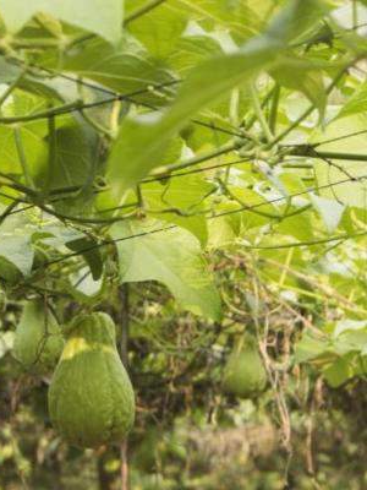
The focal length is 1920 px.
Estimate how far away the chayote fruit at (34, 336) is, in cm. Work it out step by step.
Endpoints: (38, 298), (38, 375)
True size ≈ 9.1 cm
Size in pixels = 375 - 298 = 77 px
Depth = focal length · true size / size in pixels = 1920 · 9.1 / 77 = 226.9 cm
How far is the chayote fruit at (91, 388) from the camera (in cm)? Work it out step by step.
Endpoints: (92, 312), (92, 447)
True size ≈ 14.1 cm
Size in pixels = 447 - 312 = 135 px
Depth = focal length · true size / size in pixels = 1920 · 14.1 / 135 = 200.5 cm
